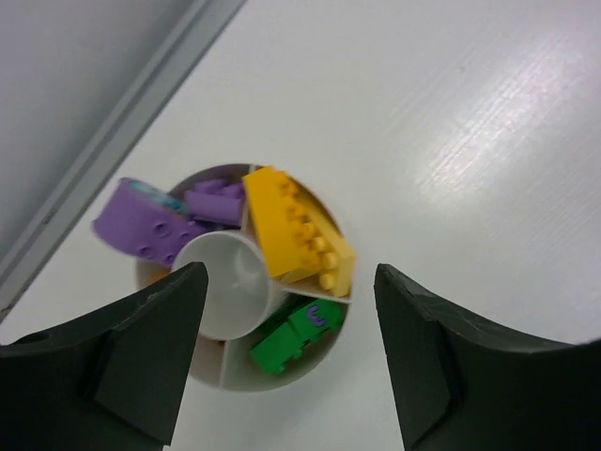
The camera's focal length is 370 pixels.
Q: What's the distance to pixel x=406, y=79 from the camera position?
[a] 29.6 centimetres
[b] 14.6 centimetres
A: [a] 29.6 centimetres
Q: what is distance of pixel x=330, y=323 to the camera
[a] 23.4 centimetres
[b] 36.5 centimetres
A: [a] 23.4 centimetres
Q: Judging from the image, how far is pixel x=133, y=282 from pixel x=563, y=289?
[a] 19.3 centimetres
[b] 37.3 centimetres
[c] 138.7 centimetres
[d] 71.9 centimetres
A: [b] 37.3 centimetres
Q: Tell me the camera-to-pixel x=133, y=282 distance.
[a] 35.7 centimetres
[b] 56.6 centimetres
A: [a] 35.7 centimetres
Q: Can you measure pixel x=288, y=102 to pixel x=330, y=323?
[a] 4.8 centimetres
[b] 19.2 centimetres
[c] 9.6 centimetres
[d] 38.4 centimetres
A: [b] 19.2 centimetres
